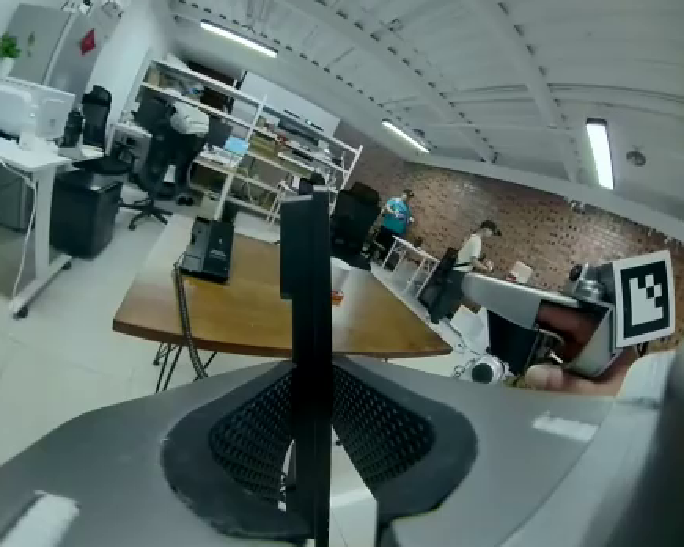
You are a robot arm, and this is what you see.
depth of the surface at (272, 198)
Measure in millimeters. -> 3641
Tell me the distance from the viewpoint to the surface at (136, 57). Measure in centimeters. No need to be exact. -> 153
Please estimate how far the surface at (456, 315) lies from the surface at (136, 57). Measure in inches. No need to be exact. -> 219
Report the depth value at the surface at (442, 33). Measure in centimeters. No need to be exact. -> 145
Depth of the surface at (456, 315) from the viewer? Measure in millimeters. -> 3241
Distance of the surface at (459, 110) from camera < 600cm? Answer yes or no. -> Yes.
